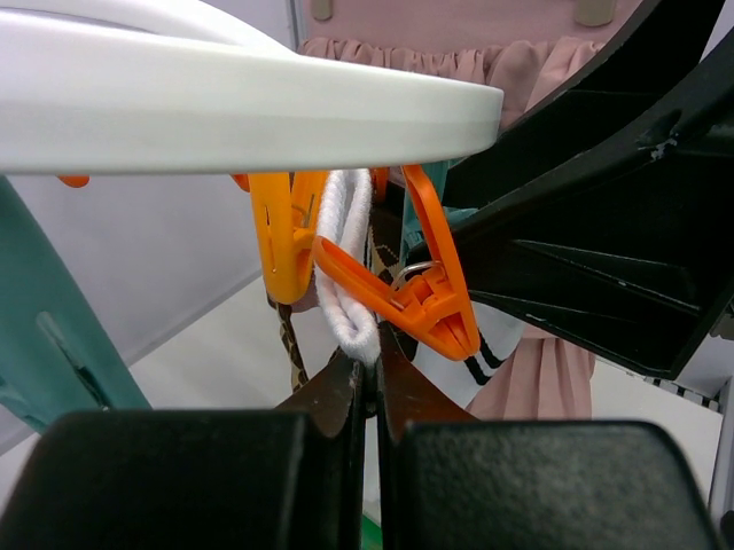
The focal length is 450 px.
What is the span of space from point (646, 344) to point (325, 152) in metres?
0.104

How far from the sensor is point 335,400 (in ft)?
0.280

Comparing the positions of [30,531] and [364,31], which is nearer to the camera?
[30,531]

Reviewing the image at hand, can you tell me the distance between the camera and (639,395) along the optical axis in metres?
0.589

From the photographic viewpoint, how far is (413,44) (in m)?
0.326

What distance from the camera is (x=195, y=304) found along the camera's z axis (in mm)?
746

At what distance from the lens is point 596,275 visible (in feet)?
0.399

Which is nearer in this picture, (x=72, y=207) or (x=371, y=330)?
(x=371, y=330)

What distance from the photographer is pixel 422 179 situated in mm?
105

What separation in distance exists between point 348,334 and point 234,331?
62.9 centimetres

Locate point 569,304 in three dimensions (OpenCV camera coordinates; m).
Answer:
(0.058, 0.008, 0.132)

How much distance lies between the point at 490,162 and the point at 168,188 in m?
0.580

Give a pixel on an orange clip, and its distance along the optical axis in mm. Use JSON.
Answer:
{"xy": [418, 292], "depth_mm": 121}

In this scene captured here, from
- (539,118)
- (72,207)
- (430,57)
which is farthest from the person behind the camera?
(72,207)

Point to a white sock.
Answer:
(343,246)

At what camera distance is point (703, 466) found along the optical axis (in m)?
0.511

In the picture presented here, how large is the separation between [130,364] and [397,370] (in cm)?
67.5

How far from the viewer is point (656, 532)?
29 millimetres

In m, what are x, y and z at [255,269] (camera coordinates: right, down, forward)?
(-0.218, -0.012, 0.830)
